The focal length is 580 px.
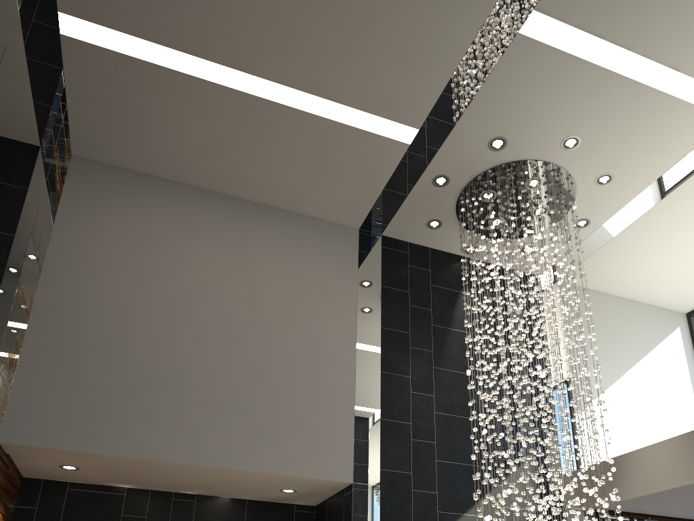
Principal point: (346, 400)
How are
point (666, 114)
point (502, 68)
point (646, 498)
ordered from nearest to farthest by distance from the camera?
point (502, 68) → point (666, 114) → point (646, 498)

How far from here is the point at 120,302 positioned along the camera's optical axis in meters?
5.72

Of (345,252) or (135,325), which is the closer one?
(135,325)

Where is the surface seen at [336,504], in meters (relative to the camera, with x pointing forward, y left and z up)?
(6.32, 0.11, -1.12)

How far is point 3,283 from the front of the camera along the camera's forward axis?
5400 millimetres

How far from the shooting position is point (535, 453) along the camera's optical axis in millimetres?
5341

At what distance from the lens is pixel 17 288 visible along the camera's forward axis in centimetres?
543

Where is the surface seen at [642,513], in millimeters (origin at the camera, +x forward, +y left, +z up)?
(6966, -3526, -1344)

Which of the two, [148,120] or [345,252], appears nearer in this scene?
[148,120]

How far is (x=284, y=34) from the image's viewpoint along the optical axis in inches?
189

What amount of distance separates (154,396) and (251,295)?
1533 mm

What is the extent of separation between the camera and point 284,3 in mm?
4567

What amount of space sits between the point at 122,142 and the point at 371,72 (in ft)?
8.65

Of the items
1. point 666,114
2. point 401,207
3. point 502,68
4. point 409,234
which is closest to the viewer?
point 502,68

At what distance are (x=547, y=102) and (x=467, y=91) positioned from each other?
0.76 m

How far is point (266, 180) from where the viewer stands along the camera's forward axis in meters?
6.36

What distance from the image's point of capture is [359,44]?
4865 mm

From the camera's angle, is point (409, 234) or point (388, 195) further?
point (409, 234)

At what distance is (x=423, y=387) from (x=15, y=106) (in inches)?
194

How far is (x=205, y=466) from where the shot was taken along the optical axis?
5481mm

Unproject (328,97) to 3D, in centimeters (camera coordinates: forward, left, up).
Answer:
(536, 17, 278)

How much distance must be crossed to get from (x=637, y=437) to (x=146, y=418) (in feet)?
19.6

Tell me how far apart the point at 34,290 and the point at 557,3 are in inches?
200
